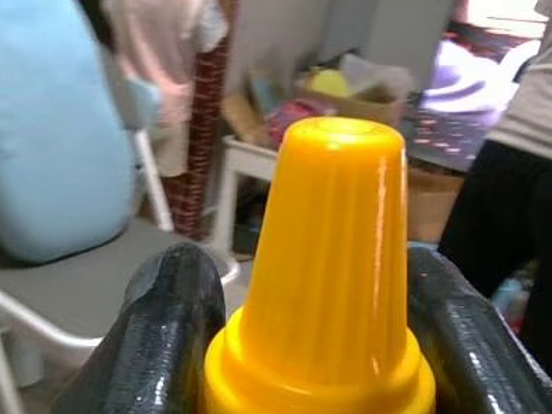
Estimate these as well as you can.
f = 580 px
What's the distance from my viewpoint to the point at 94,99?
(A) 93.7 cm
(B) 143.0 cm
A
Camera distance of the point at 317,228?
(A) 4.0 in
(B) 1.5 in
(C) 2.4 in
C
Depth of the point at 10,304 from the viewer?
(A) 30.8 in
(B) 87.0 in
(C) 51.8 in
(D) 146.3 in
A
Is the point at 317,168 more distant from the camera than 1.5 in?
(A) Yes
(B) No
A
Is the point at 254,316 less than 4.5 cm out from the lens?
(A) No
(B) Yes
A
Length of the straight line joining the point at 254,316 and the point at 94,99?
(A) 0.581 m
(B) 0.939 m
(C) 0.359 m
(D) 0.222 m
B
